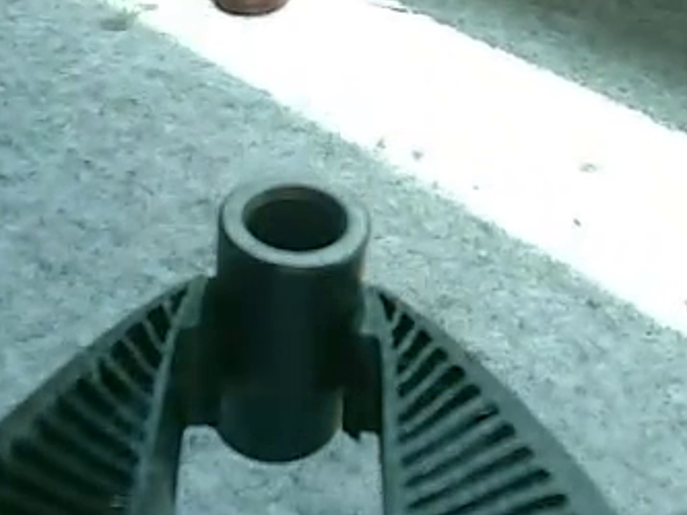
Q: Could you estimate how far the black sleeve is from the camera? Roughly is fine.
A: about 4 inches
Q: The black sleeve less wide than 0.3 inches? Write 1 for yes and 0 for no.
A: 0
